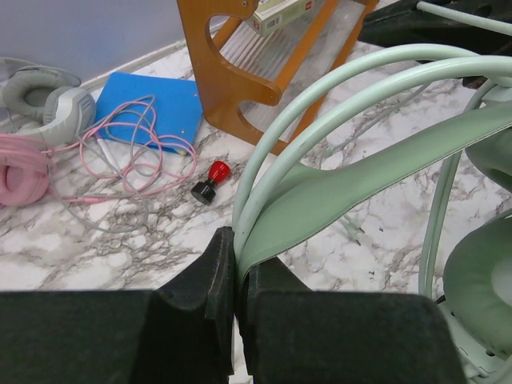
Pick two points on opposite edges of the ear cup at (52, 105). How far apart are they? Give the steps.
Physical size ≈ 7.6 cm
Edge pixels: (42, 122), (64, 86)
Size in the image = sqrt((64 - 42)^2 + (122 - 86)^2) = 42 px
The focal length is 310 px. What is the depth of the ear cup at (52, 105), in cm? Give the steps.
Depth = focal length * physical size / size in the image = 310 * 7.6 / 42 = 56.1 cm
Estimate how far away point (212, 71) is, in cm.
47.4
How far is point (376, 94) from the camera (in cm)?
9.1
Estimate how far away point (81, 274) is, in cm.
51.2
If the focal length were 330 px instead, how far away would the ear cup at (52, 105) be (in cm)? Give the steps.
Depth = focal length * physical size / size in the image = 330 * 7.6 / 42 = 59.7 cm
